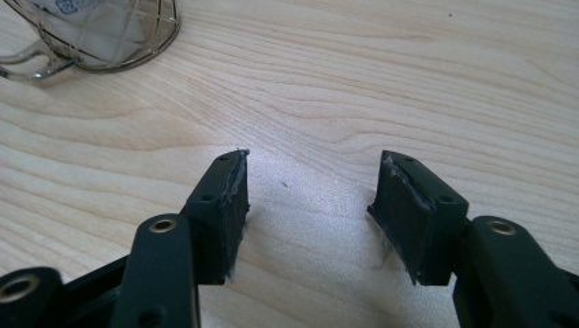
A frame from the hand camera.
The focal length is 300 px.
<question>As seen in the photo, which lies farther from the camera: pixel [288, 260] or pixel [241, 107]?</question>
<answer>pixel [241, 107]</answer>
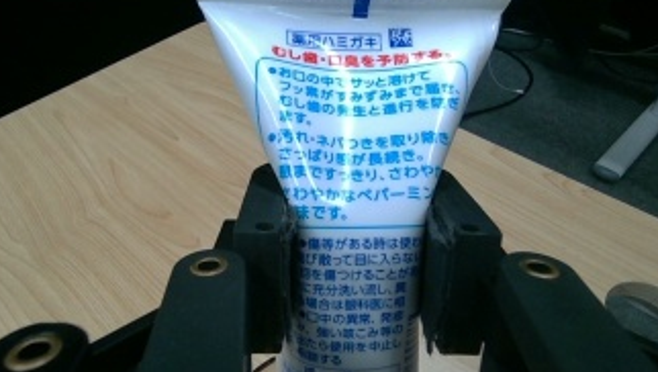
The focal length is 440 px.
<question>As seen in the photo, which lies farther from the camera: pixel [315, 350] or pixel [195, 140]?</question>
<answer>pixel [195, 140]</answer>
